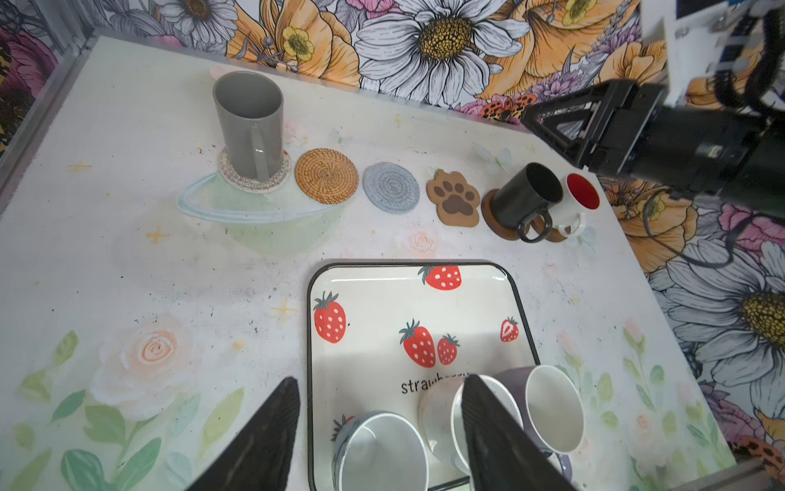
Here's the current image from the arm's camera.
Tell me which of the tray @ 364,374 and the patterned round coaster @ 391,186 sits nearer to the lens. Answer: the tray
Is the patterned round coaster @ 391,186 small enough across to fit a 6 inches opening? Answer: yes
